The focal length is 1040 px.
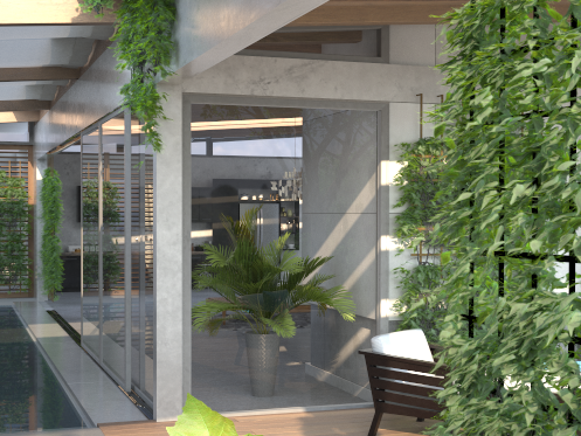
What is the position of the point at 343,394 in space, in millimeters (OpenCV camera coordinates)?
(455, 1522, 8898)

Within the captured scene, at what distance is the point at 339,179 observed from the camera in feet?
29.1

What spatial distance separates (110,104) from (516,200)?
8.17 metres

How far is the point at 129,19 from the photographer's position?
842 cm

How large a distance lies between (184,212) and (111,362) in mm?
3013

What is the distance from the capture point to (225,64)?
8.52m

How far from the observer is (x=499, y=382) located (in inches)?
128

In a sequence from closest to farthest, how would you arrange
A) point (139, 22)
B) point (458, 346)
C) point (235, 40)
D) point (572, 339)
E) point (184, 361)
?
point (572, 339) < point (458, 346) < point (235, 40) < point (139, 22) < point (184, 361)

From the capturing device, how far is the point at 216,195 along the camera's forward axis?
337 inches

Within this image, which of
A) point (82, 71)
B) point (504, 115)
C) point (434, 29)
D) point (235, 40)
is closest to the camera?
point (504, 115)

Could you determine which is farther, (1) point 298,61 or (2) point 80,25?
(2) point 80,25

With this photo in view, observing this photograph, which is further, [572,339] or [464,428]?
[464,428]

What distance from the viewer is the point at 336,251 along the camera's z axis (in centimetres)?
888

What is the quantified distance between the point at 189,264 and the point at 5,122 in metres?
12.3

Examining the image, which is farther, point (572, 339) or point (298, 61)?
point (298, 61)

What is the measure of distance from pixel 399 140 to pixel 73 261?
1472cm

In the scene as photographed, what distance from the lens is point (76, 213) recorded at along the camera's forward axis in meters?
23.0

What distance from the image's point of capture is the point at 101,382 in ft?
34.4

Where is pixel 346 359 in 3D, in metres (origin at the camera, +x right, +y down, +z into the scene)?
(0.49, 1.22, 8.91)

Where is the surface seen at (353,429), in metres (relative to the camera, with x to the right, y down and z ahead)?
(0.49, 1.64, 8.01)

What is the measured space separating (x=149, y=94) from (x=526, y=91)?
17.5ft

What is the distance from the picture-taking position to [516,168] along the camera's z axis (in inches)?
117

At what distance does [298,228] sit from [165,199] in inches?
46.0
